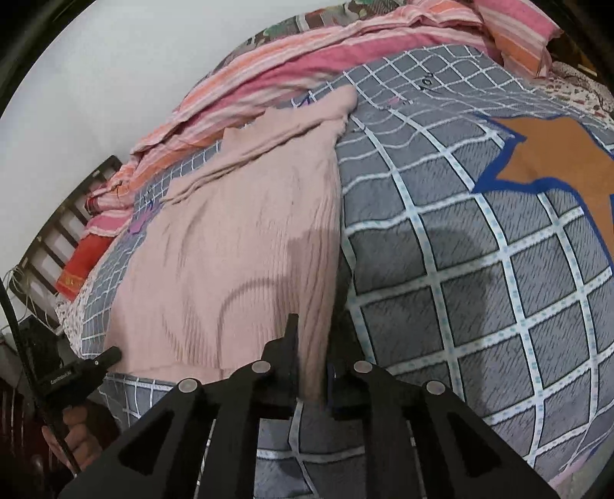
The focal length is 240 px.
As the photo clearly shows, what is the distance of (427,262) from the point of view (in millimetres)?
106

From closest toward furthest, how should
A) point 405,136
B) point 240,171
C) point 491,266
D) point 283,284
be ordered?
point 491,266
point 283,284
point 405,136
point 240,171

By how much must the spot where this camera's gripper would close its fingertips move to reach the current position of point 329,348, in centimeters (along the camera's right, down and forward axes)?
(0.7, 0.1, -3.3)

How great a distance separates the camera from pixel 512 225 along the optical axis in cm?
8.9

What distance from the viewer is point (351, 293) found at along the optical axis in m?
0.117

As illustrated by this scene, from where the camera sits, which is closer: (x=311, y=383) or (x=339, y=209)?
(x=311, y=383)

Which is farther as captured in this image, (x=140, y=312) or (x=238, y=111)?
(x=238, y=111)

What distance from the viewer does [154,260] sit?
0.227 meters

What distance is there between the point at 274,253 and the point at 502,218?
0.136 metres

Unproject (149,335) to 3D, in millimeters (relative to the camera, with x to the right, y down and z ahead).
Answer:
(-149, 68, 173)

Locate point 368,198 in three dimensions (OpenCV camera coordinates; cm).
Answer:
(3.4, -3.8, 13.6)

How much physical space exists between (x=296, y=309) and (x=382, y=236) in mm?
59

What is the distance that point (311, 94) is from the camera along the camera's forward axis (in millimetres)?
390

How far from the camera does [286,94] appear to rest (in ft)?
1.393

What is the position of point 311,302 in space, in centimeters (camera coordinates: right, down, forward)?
(0.0, 1.9, 10.8)

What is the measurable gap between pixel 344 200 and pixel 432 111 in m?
0.135

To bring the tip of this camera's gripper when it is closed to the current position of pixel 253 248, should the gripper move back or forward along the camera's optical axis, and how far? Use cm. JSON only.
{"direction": "forward", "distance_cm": 3.2}

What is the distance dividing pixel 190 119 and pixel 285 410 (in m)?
0.684

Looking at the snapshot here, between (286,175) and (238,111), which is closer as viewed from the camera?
(286,175)

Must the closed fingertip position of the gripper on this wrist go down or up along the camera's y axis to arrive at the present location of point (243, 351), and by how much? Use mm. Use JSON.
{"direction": "down", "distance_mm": 19}

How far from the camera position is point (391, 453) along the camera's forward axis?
1.66 inches

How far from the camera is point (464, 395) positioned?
2.94 inches

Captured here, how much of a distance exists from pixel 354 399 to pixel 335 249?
0.073 meters

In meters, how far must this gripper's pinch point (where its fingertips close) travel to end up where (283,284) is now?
0.029

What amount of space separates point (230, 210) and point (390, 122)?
0.177m

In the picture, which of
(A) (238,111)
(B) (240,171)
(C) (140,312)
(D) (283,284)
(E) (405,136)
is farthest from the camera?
(A) (238,111)

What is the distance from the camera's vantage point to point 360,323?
0.360 ft
